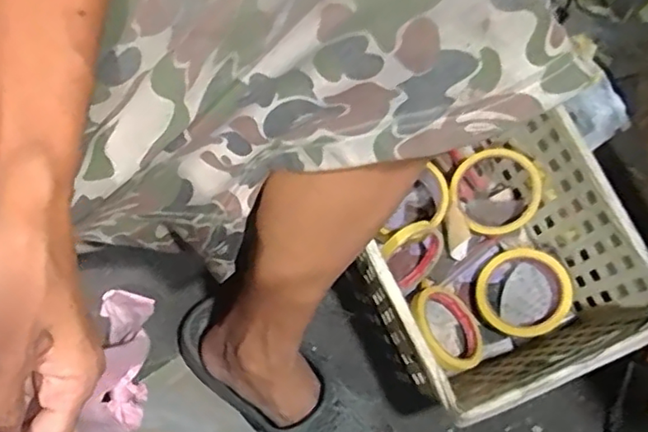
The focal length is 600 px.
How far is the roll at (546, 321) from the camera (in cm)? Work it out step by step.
Opposite edges: (472, 292), (573, 292)
Real size ~ 11.0 cm
Size in the image = 573 - 472 = 101 px
Distance = focal length * real size / size in the image = 600 * 11.0 / 101 = 65.3 cm
